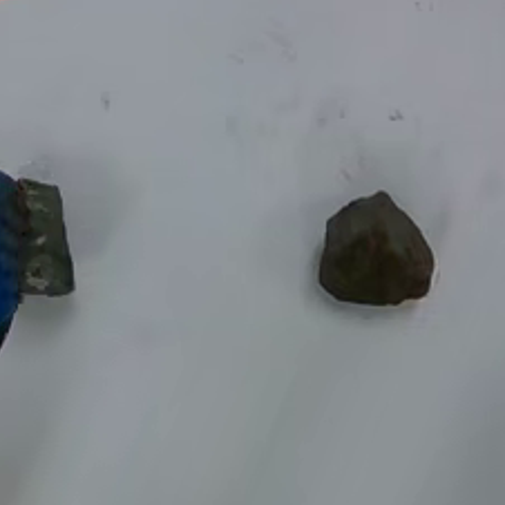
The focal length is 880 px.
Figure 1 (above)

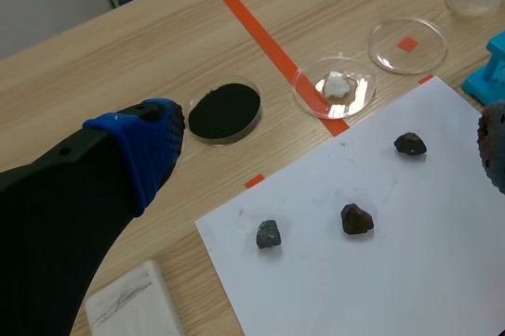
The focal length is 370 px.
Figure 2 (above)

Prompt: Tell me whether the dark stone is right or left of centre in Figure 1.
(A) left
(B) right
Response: (B)

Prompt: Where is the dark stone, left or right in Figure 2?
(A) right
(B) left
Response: (A)

